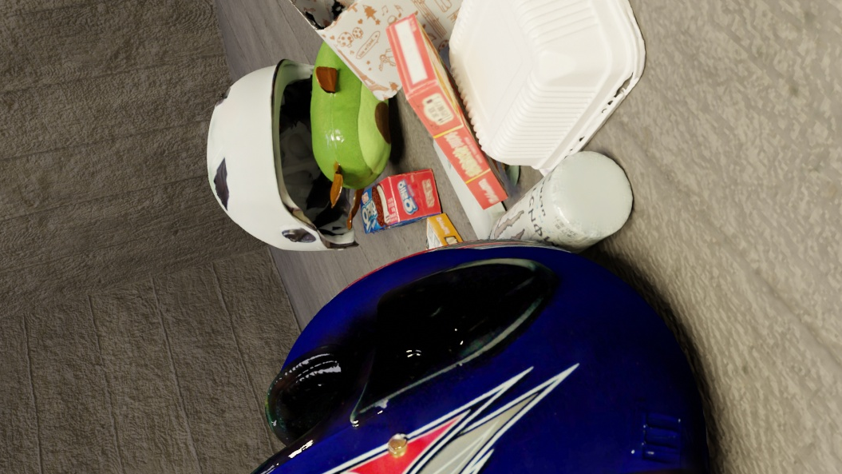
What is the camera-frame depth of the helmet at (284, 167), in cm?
90.7
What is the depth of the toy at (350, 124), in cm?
85.4
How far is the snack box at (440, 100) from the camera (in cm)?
56.5
